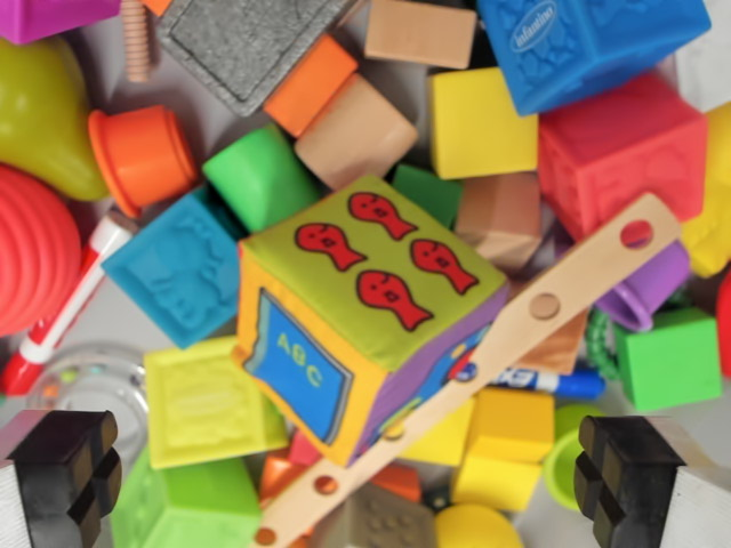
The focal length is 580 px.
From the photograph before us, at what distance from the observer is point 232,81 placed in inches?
9.57

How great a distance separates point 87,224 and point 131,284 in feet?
0.218

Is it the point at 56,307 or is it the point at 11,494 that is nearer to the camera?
the point at 11,494

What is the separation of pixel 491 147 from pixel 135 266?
17.0 cm

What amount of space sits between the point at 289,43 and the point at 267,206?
7.2 centimetres

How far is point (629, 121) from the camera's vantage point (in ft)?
0.800

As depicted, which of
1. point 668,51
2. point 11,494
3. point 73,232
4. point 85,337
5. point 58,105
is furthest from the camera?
point 85,337

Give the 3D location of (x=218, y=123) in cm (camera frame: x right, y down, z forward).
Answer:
(-7.8, -7.7, 29.5)

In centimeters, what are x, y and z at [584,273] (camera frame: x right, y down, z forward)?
(9.5, -0.1, 26.0)

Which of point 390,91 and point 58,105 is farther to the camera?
point 390,91

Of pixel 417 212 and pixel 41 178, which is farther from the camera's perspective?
pixel 41 178

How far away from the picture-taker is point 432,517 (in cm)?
33.8

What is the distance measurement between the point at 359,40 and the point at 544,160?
10.7cm

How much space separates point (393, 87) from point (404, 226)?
9.6 cm

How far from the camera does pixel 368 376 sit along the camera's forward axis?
7.45 inches

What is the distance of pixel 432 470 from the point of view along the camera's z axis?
1.179ft

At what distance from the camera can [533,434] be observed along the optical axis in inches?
12.39

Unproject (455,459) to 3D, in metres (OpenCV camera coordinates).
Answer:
(0.047, 0.105, 0.333)

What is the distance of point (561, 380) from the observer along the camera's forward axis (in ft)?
1.073

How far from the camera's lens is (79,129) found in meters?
0.263

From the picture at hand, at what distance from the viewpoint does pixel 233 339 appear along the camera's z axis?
0.280m

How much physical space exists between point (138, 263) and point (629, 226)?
0.223 meters

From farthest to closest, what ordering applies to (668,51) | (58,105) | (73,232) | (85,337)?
(85,337) > (73,232) > (58,105) > (668,51)
